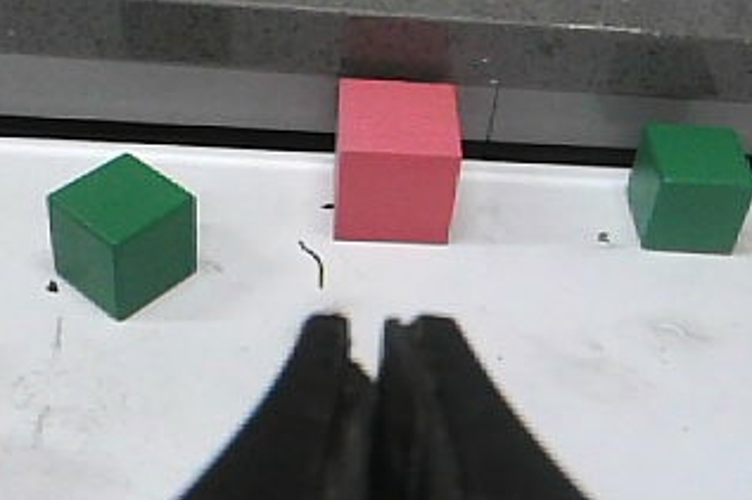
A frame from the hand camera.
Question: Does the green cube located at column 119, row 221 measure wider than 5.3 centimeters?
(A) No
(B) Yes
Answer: B

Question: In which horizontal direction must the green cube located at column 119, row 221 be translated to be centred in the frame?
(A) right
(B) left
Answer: A

